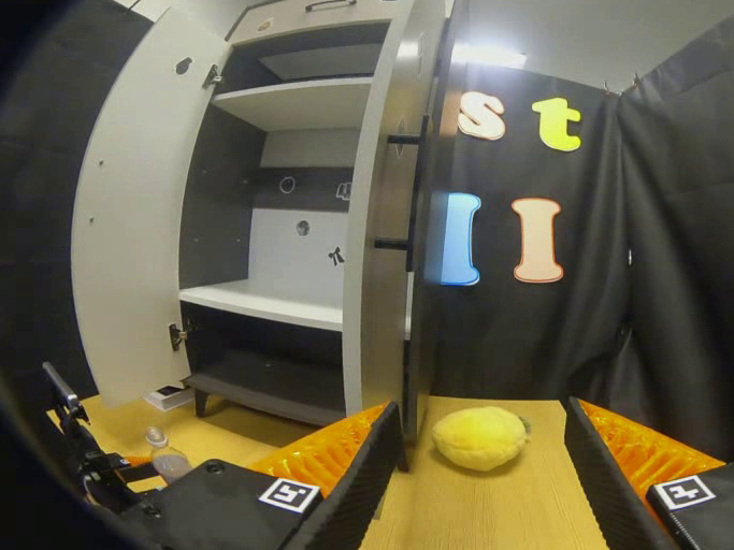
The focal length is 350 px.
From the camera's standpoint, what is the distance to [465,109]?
3.089 ft

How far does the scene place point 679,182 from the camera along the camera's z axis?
598mm

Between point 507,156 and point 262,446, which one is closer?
point 262,446

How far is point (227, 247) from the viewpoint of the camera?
2.798 ft

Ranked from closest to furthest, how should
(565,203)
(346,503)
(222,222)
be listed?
(346,503) → (222,222) → (565,203)

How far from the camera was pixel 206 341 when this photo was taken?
759 mm

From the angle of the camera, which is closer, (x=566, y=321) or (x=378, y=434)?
(x=378, y=434)

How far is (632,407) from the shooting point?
75.3cm

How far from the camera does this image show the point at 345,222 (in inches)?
34.58

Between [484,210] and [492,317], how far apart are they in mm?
379

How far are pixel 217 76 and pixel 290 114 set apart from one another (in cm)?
22.7

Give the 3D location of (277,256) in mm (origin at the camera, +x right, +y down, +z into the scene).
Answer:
(-251, -55, 937)

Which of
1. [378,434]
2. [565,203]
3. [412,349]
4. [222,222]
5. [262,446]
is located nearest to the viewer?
[378,434]

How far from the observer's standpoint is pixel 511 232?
96.5 centimetres

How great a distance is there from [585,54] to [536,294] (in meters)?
1.42

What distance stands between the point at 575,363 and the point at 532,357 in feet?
0.50

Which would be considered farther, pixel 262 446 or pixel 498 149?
pixel 498 149

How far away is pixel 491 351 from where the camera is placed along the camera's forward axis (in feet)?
3.32

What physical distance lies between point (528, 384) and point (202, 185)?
3.754 feet

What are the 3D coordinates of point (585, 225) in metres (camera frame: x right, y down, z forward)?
(0.689, -0.184, 0.927)

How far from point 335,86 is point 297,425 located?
83.1 cm

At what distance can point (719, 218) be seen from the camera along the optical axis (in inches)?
18.16

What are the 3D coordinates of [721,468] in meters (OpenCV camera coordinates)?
(0.092, 0.070, 0.043)
